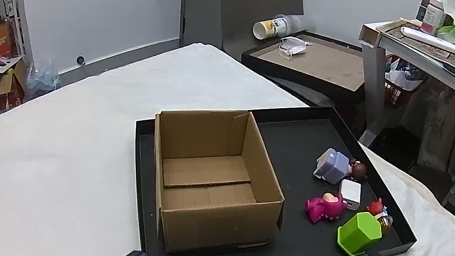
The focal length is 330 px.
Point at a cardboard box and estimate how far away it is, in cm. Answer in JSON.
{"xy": [218, 192], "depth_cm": 50.3}
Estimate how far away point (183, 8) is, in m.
1.723
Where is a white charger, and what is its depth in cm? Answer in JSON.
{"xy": [349, 188], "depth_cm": 53.9}
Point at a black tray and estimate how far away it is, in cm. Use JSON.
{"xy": [297, 134], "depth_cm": 64.7}
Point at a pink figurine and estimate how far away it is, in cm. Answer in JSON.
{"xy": [327, 206], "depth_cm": 49.5}
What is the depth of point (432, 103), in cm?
83.2
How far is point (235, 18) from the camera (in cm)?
97.3
